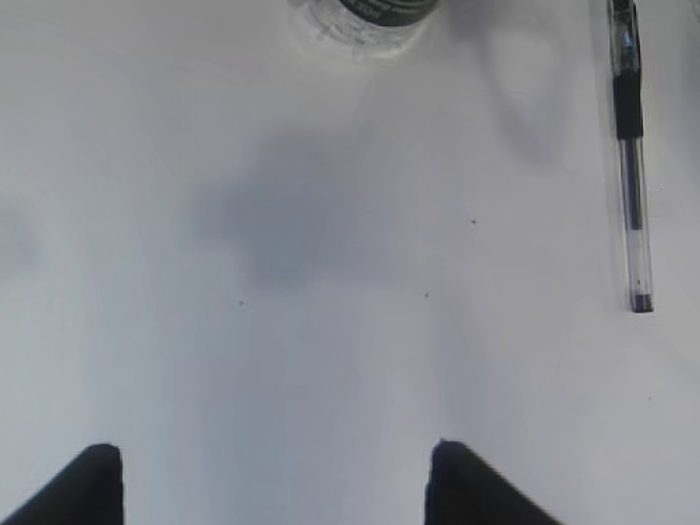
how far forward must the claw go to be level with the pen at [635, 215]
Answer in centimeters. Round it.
approximately 23 centimetres
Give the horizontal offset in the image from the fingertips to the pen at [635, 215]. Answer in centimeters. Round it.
17 centimetres right
